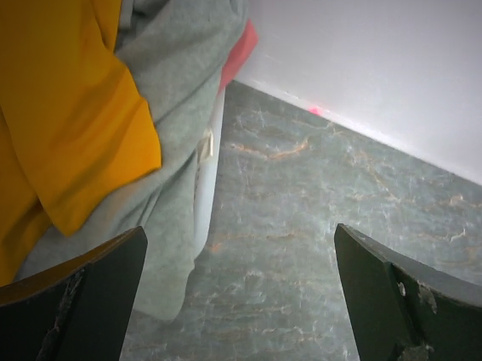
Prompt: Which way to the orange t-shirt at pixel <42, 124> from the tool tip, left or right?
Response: left

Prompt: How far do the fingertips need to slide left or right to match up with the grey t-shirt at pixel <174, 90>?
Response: left: 5.4 cm

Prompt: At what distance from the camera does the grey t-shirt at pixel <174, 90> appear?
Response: 27.6 cm

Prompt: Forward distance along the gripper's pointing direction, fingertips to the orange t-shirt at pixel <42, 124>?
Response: 10.7 cm

